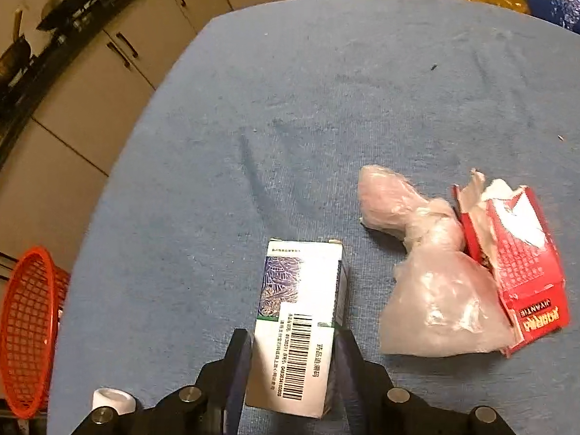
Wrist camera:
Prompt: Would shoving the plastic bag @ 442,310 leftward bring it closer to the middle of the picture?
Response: Yes

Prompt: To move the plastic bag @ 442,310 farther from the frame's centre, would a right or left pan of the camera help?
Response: Left

